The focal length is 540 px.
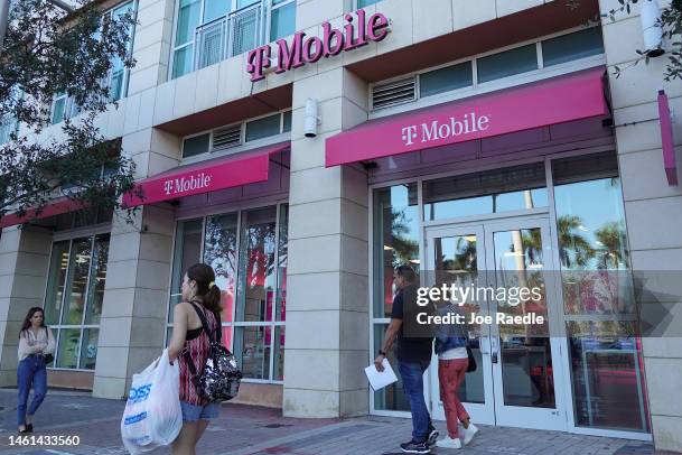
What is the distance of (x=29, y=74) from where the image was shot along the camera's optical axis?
899cm

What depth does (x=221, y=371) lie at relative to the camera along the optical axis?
12.8 feet

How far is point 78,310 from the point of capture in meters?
13.6

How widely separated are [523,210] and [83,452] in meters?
6.36

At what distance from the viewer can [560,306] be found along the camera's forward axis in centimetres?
712

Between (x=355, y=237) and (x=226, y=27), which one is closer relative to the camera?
(x=355, y=237)

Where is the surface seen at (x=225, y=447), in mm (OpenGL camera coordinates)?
(-1340, -2557, -6220)

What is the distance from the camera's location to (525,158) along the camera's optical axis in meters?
7.80

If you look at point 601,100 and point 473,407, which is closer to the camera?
point 601,100

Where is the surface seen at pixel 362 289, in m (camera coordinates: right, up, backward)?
(0.35, -1.01, -8.73)

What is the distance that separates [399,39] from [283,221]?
3.86 m

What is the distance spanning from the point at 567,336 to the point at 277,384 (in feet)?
16.4

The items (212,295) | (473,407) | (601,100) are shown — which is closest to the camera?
(212,295)

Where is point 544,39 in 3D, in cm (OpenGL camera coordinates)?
(309, 284, -810)

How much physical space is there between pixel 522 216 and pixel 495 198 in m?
0.54

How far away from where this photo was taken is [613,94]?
665 centimetres

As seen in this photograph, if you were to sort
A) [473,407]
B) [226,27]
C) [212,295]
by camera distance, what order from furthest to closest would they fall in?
1. [226,27]
2. [473,407]
3. [212,295]

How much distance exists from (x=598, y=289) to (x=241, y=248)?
6533mm

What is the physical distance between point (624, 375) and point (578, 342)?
64 centimetres

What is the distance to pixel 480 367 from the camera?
7525 mm

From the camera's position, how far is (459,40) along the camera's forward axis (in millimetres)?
8365

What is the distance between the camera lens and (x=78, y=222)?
1399cm
